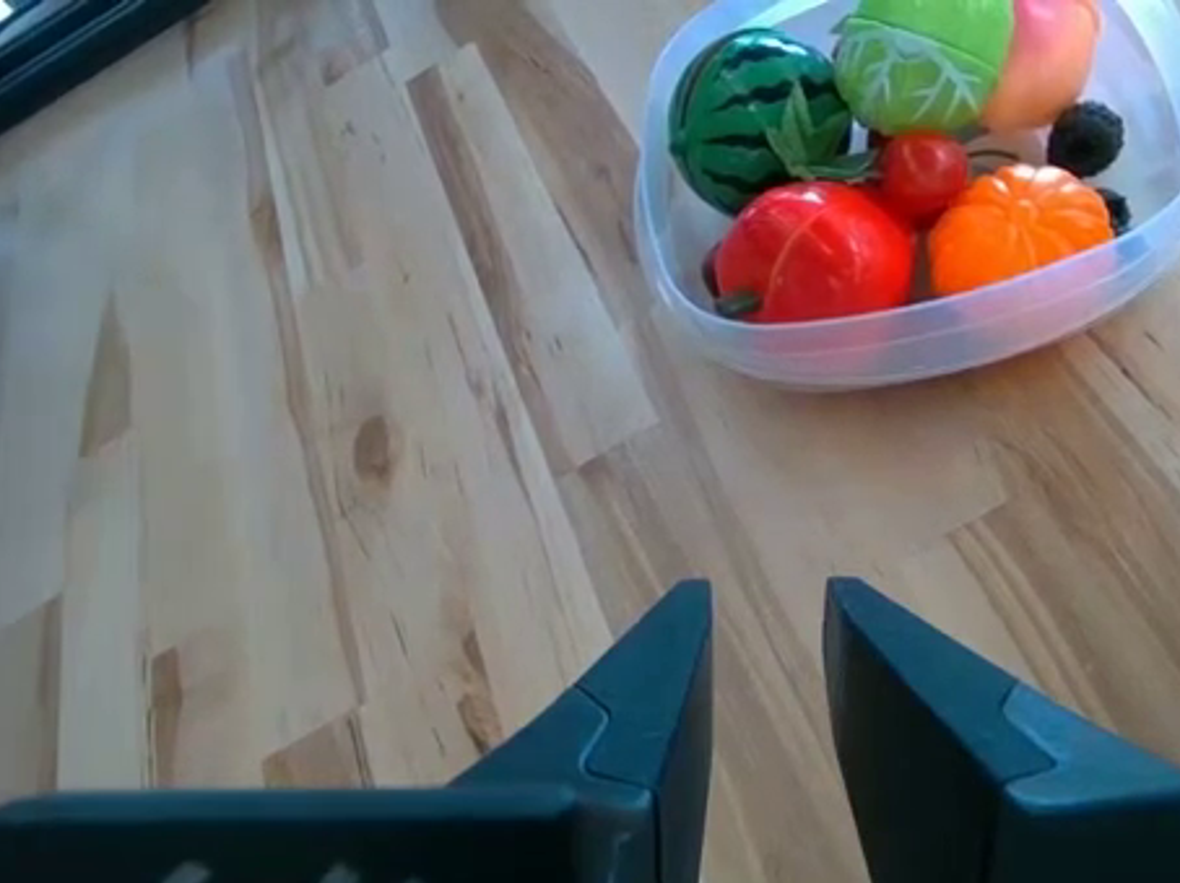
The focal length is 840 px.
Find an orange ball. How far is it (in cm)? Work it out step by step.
Pixel: (1020, 229)
Opposite edges: (931, 250), (1095, 191)
Size in pixels = √((1095 − 931)² + (250 − 191)²) = 174 px
Actual size ≈ 5.1 cm
Depth = focal length × actual size / size in pixels = 840 × 5.1 / 174 = 24.6 cm
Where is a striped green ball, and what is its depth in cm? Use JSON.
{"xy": [760, 112], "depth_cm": 27.5}
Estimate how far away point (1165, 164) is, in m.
0.281
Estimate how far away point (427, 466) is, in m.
0.327
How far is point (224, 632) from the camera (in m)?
0.324
